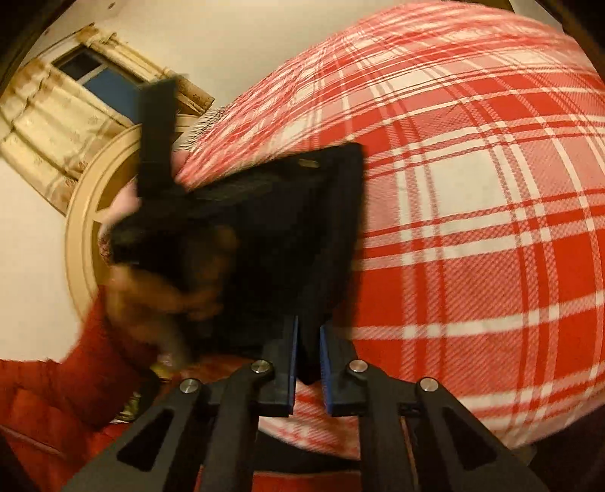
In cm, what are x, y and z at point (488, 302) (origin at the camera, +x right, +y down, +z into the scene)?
(8.7, 2.0, 8.4)

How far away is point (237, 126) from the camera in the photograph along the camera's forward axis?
0.578 meters

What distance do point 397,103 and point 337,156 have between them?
0.294ft

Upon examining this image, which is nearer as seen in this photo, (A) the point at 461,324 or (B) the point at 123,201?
(A) the point at 461,324

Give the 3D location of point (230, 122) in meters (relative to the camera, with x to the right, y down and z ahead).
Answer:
(-0.265, -0.494, 0.704)

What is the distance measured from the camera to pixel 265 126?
1.321 ft

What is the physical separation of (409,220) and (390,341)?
71 millimetres

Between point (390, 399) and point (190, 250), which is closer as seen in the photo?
point (390, 399)

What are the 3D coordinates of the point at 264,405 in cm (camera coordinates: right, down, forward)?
(-1.3, 4.8, 6.6)

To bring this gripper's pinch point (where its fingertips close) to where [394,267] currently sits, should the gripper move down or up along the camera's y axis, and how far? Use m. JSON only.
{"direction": "up", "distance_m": 0.033}

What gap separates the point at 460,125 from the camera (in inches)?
4.71

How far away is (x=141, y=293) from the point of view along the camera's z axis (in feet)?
0.428

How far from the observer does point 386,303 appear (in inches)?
4.68

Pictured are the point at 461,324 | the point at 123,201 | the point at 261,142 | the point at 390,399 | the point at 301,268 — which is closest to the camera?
the point at 390,399

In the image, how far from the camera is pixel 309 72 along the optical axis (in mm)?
437

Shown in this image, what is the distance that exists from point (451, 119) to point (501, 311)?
0.140 metres

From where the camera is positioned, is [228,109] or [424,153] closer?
[424,153]

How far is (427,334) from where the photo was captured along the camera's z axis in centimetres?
9.8

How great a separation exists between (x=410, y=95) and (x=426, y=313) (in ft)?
0.657

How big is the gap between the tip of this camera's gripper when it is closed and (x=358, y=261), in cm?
5.0

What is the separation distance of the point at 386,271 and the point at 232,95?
2.110 meters

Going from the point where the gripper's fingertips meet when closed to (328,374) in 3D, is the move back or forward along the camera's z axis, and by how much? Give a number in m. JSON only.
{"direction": "back", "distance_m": 0.050}

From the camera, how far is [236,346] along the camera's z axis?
0.549ft

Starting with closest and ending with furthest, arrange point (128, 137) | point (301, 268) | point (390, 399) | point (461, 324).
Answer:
1. point (390, 399)
2. point (461, 324)
3. point (301, 268)
4. point (128, 137)

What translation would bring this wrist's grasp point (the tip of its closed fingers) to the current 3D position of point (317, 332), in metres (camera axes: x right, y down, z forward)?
(0.006, 0.003, -0.005)

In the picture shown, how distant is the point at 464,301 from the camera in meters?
0.092

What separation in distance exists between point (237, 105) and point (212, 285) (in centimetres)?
112.8
